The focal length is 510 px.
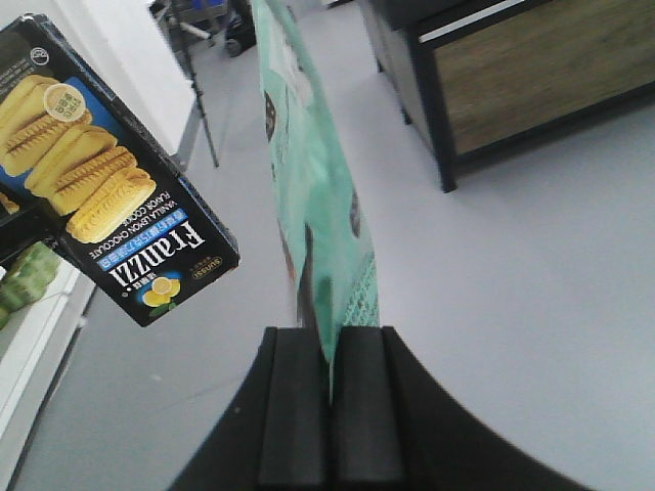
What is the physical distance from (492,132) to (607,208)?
1.296 feet

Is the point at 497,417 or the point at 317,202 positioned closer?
the point at 317,202

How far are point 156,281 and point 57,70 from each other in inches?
5.09

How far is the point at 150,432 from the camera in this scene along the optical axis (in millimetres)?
1486

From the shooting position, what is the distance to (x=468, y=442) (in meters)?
0.07

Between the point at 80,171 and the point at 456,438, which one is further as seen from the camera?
the point at 80,171

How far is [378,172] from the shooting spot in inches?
78.59

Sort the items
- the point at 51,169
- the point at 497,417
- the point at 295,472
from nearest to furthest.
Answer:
the point at 295,472 → the point at 51,169 → the point at 497,417

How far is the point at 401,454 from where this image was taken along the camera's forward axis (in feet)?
0.25

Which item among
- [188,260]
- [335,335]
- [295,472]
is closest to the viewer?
[295,472]

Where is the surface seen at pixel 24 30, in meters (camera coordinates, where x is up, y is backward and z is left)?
(0.101, -0.251, 0.154)

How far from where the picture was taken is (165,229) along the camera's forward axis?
0.30 metres

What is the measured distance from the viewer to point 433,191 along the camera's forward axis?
1.74 m

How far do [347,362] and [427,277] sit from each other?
1.42 m

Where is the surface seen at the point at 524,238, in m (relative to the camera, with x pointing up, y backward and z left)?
(-0.020, -1.437, -0.551)

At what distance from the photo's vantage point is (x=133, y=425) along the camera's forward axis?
1.53 m

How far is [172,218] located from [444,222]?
1.39m

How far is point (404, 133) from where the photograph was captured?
210.4cm

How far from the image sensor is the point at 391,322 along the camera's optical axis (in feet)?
4.81

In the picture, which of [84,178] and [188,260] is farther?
[188,260]

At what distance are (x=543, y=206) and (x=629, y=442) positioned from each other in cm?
71.1

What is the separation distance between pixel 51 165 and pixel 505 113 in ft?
4.84

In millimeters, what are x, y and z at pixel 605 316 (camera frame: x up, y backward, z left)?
(-199, -1188, -642)
